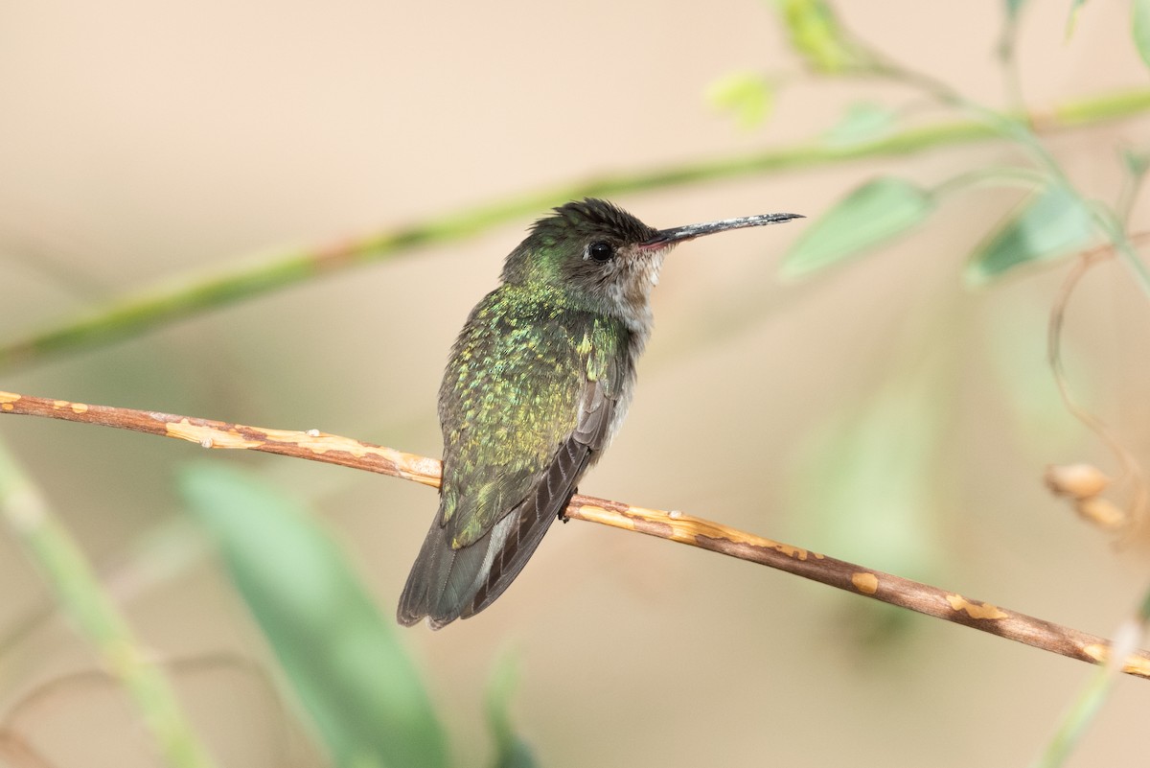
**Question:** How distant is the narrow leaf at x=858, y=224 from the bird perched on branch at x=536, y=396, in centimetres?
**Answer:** 6.1 cm

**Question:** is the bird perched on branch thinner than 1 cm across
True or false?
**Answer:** false

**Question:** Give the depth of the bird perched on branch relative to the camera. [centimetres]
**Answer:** 24.5 cm

